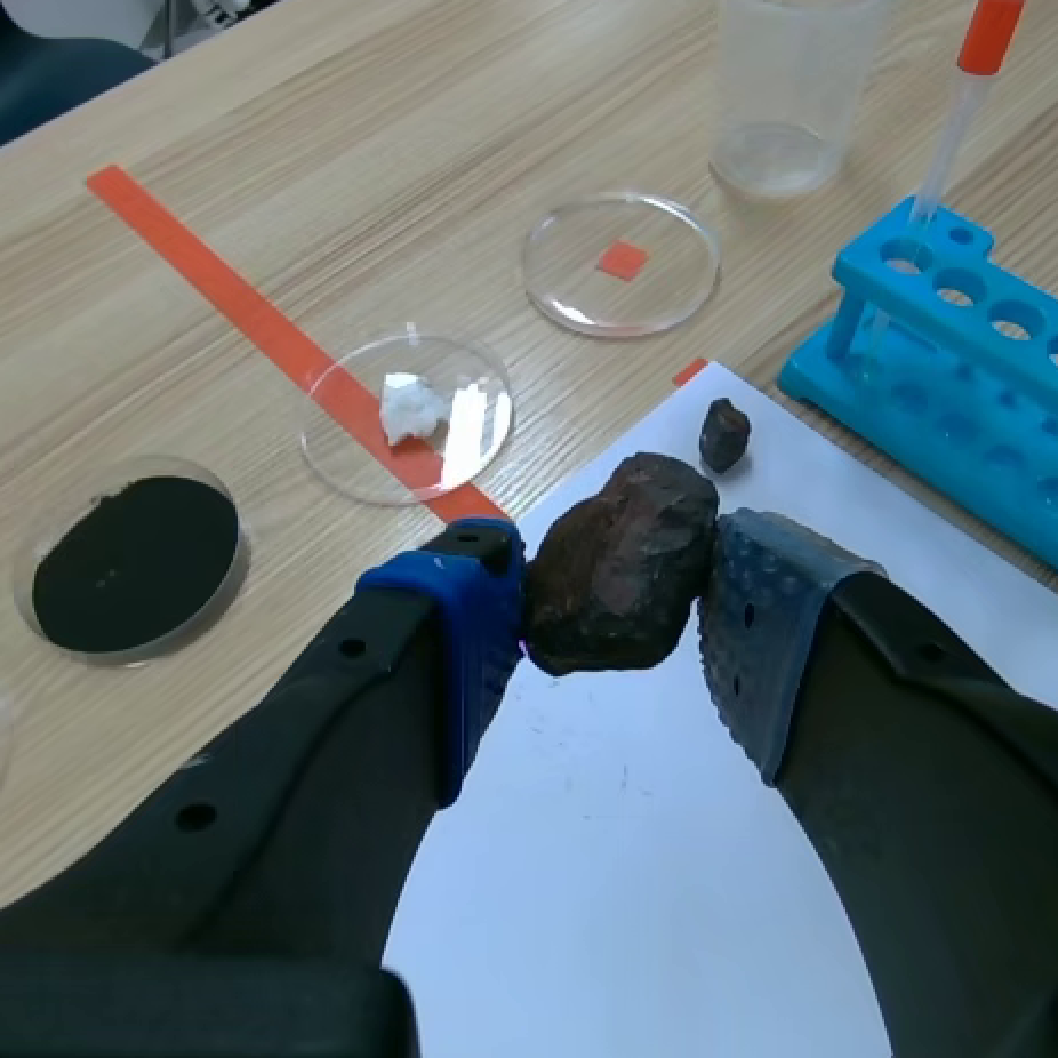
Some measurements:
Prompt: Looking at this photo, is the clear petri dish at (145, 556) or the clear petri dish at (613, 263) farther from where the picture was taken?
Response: The clear petri dish at (613, 263)

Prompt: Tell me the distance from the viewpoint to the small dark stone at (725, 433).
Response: 13.6 in

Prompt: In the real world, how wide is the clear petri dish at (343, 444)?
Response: 3.6 in

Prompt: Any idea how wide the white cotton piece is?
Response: 1.0 in

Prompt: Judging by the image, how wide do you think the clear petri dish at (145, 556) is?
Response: 3.4 in

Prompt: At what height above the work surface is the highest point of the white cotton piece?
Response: 0.6 in

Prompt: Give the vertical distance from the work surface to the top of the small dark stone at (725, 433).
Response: 0.9 in

